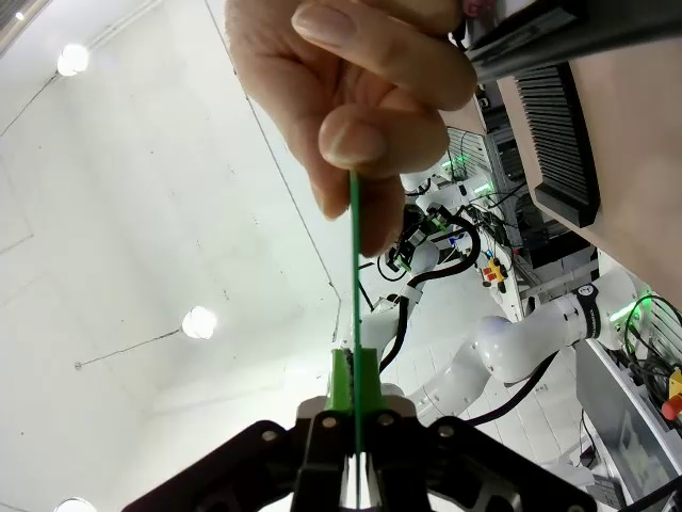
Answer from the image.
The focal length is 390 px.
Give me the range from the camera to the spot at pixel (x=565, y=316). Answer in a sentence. The camera is separated from the spot at pixel (x=565, y=316) by 0.72 meters.
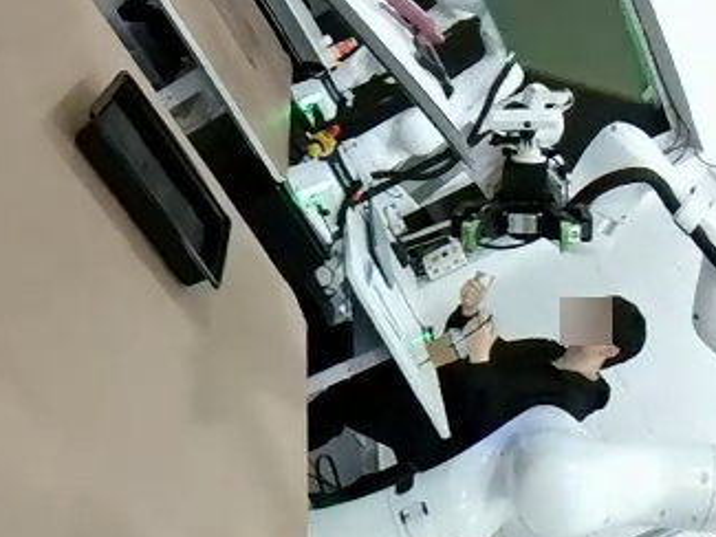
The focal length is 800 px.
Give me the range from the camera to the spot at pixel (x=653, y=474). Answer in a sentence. The camera is separated from the spot at pixel (x=653, y=474) by 0.83 meters.
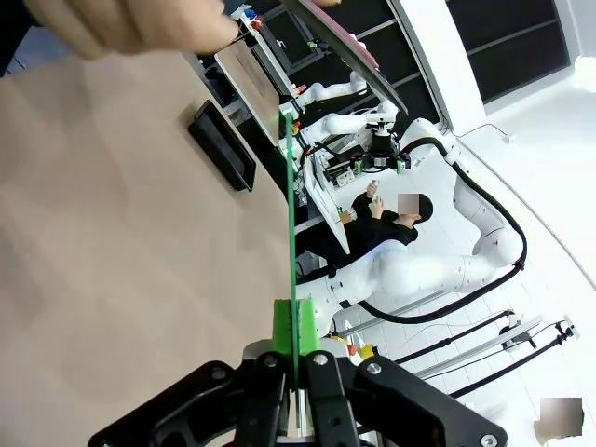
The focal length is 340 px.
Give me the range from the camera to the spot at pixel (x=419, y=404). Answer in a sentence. The camera is separated from the spot at pixel (x=419, y=404) by 0.08 meters.
